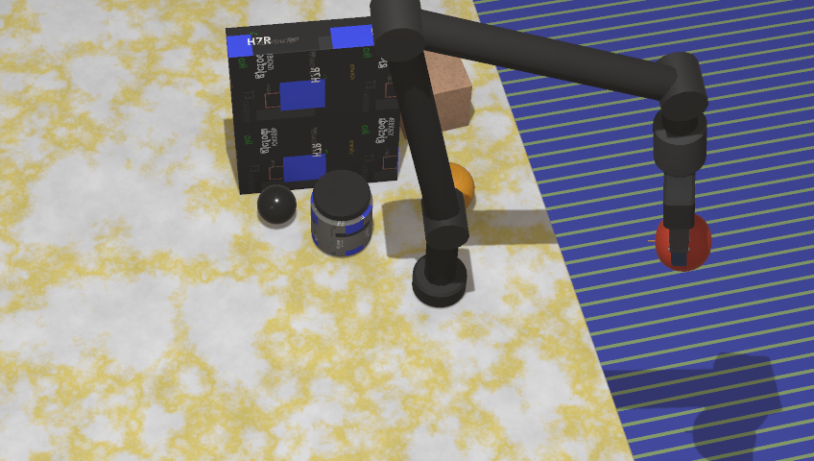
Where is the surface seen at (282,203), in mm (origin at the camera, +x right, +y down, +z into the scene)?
(-176, -39, 2372)

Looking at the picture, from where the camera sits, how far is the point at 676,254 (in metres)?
2.265

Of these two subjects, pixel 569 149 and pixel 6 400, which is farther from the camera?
pixel 569 149

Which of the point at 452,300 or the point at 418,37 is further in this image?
the point at 452,300

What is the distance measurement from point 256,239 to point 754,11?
1.683 metres

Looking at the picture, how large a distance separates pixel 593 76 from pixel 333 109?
1.495ft

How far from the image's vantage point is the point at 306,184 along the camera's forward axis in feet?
8.012

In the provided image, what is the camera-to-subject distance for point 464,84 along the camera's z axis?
2451mm

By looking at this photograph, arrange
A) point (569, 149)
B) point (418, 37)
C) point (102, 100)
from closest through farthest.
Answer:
point (418, 37)
point (102, 100)
point (569, 149)

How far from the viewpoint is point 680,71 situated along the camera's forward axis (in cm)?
203.3

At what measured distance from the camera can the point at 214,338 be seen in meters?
2.301

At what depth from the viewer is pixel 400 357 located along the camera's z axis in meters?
2.293

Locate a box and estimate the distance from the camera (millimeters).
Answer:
[311, 104], 2291 millimeters

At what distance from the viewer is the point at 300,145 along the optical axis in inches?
93.04

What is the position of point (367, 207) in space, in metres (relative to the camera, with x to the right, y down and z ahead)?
(-0.055, -0.031, 2.324)

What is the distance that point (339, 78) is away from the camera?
7.394 feet

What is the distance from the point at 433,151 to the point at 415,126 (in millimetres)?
58

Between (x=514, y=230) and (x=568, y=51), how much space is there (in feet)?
1.645
